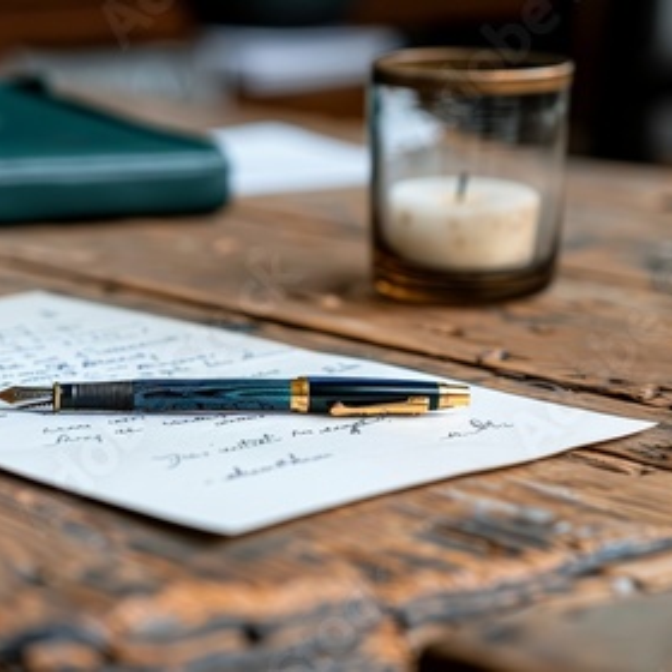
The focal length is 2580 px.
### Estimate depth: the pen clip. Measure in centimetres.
81.5 centimeters.

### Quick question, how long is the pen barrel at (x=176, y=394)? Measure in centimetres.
7.2 centimeters.

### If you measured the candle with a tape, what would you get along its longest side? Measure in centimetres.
5.8 centimeters.

